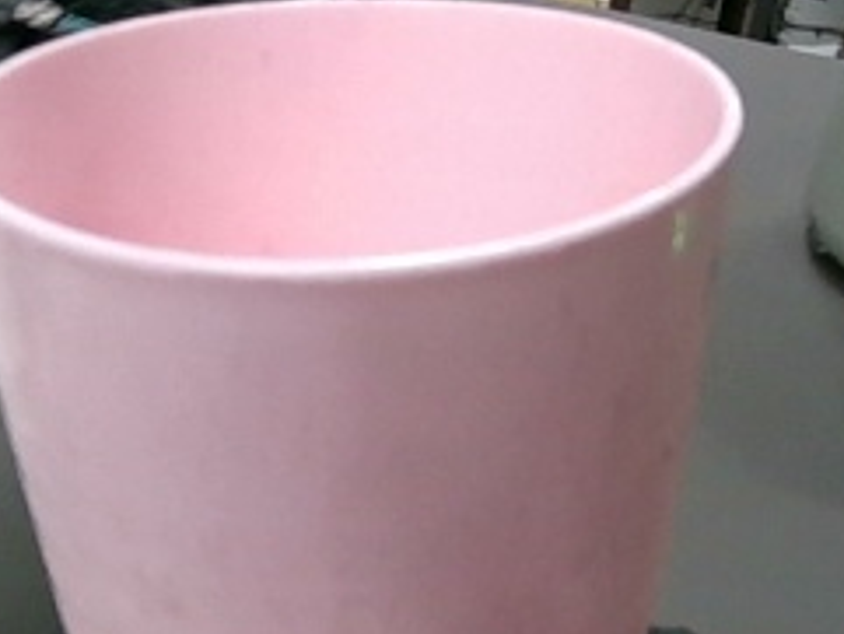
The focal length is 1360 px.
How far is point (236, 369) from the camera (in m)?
0.093
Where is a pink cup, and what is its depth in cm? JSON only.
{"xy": [344, 278], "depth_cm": 8.9}
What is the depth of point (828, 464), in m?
0.724
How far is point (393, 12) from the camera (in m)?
0.148
